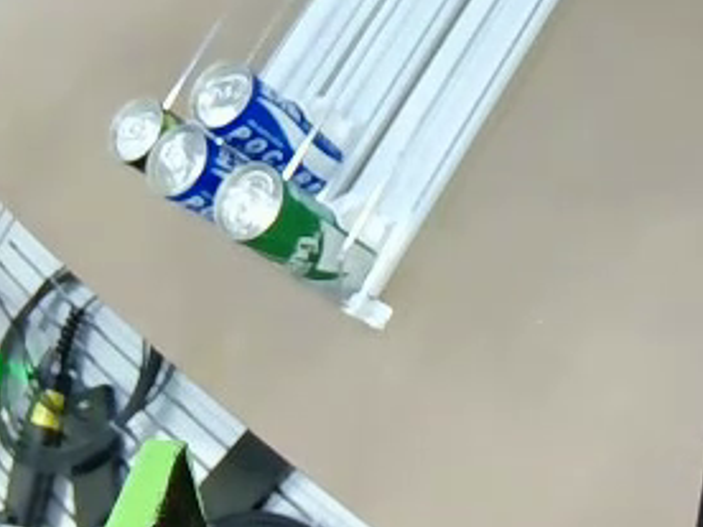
Prompt: How wide does the hand have to open to take the green can at pixel (263, 215)? Reply in plain English.
Response: It measures about 4.9 cm.

Prompt: What's the distance from my viewpoint to the Pepsi can at pixel (253, 120)? Reply in plain English.
Response: The Pepsi can at pixel (253, 120) sits about 61.3 cm away.

